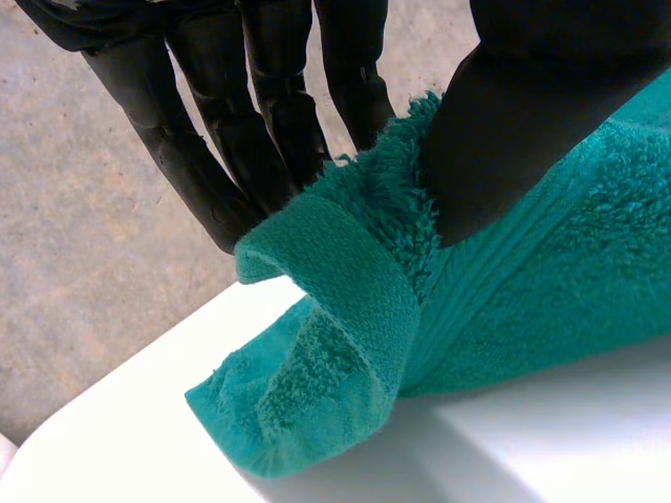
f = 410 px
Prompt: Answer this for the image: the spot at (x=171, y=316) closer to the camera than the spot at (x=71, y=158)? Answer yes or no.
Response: no

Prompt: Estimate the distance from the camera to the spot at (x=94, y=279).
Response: 529 mm

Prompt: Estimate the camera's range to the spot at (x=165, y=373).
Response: 452 mm

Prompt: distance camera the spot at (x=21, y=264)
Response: 494 mm

